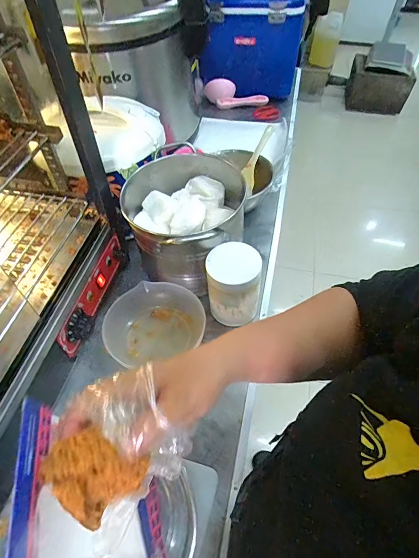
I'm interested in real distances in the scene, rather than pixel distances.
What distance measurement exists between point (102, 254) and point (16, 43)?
32.3 centimetres

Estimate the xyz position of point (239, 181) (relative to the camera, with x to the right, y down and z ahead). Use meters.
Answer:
(0.057, -0.185, 0.652)

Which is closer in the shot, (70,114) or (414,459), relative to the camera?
(414,459)

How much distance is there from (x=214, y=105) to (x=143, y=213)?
64.5 cm

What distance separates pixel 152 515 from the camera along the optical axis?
1.068ft

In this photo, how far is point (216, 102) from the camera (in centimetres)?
109.6

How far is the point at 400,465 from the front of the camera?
7.52 inches

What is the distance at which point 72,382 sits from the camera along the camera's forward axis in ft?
1.880

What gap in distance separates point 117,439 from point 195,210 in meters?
0.460

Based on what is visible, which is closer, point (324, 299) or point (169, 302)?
point (324, 299)

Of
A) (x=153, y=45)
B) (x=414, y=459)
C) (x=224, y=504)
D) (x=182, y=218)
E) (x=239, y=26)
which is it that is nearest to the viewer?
(x=414, y=459)

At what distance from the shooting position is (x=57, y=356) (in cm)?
58.4

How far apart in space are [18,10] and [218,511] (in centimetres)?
65.7

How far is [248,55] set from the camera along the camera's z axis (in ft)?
3.463

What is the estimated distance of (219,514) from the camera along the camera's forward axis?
0.455 metres

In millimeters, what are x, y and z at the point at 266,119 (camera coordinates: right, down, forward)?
(175, -490, 1053)

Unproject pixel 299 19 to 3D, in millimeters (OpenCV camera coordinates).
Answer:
(256, -736, 973)

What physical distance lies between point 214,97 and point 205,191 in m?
0.584

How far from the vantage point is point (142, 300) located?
24.74 inches

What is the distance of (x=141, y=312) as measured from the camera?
0.625 meters

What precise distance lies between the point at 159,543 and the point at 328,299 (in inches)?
11.60

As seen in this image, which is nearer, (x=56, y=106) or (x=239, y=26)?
(x=56, y=106)

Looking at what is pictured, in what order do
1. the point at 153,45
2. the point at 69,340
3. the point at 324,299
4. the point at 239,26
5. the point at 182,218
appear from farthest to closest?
the point at 239,26 > the point at 153,45 > the point at 182,218 > the point at 69,340 > the point at 324,299
